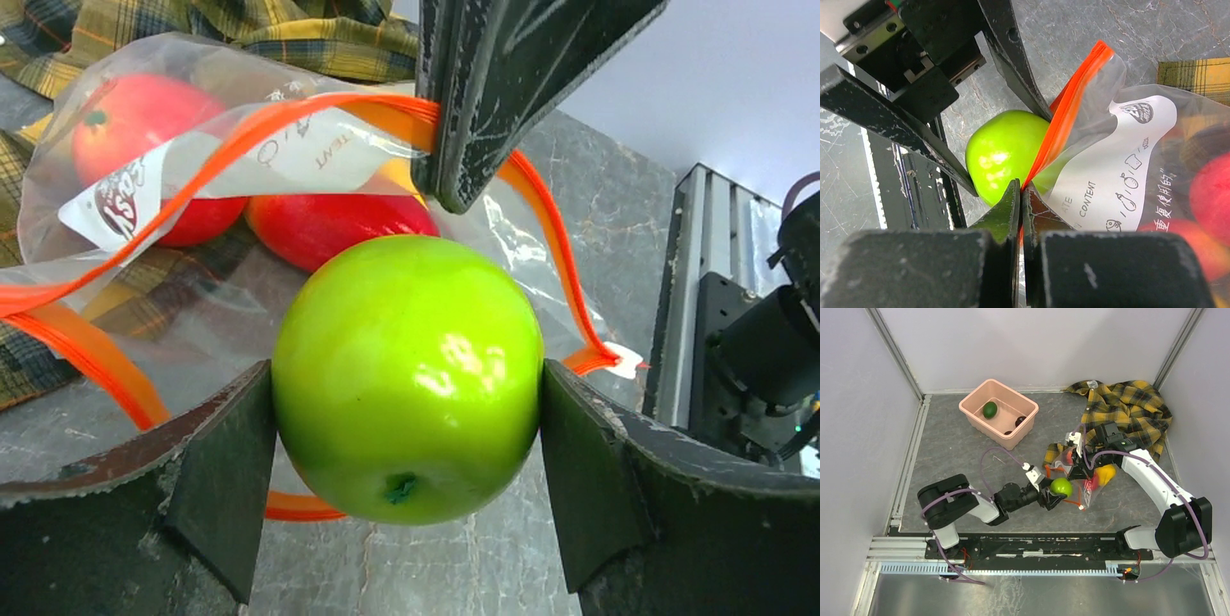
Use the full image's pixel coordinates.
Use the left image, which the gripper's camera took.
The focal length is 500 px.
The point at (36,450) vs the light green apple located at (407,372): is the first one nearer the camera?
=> no
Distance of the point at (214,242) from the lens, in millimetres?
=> approximately 280 millimetres
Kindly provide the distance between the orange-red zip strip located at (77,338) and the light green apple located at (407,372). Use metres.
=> approximately 0.077 metres
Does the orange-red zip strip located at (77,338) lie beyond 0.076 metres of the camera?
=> yes
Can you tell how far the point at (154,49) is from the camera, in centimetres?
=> approximately 23.6 centimetres
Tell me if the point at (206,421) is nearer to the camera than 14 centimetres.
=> yes
